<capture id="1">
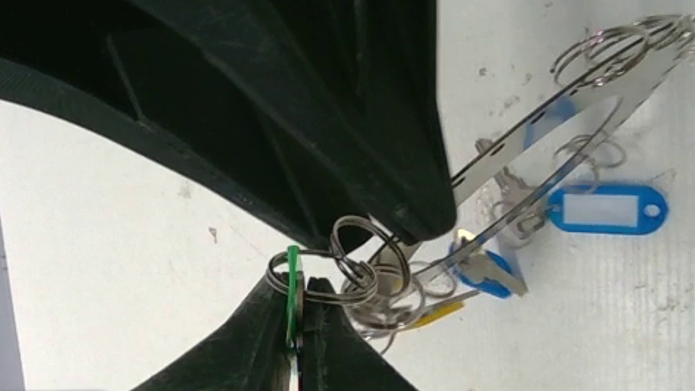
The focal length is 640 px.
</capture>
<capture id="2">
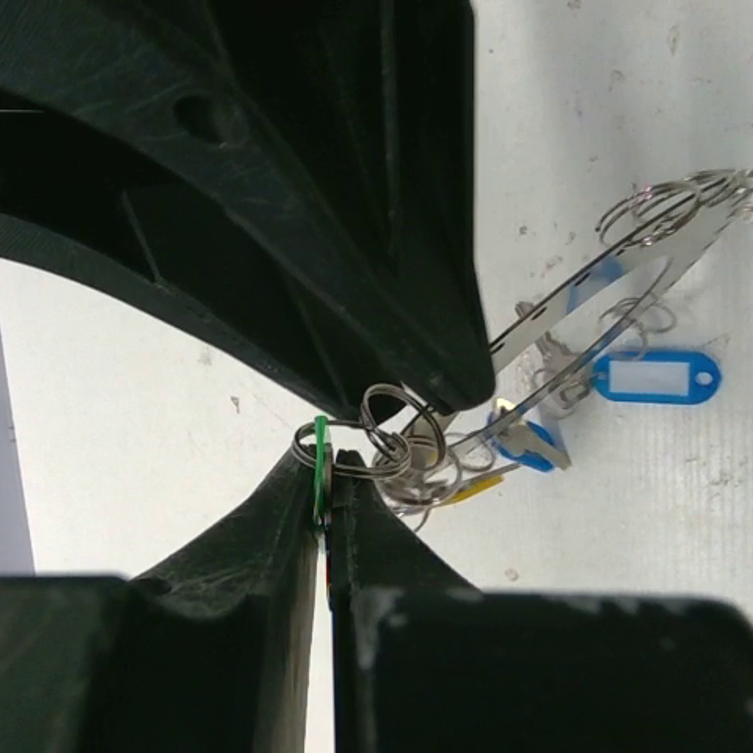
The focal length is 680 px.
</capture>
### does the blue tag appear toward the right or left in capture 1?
Right.

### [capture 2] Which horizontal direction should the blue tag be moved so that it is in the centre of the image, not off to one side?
Left.

